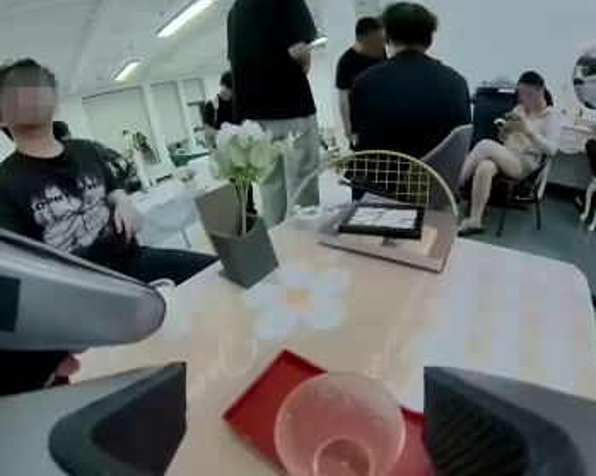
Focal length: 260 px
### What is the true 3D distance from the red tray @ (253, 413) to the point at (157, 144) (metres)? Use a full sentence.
The estimated distance from the point at (157, 144) to the red tray @ (253, 413) is 5.50 m.

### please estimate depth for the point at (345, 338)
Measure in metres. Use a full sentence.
The camera is separated from the point at (345, 338) by 0.31 m.

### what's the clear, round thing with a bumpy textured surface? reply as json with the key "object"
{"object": "glass bowl"}

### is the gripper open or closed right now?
it's open

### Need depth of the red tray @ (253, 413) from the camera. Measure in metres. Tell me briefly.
The depth at the red tray @ (253, 413) is 0.23 m.

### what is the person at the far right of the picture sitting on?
a chair

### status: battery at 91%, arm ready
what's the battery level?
91%

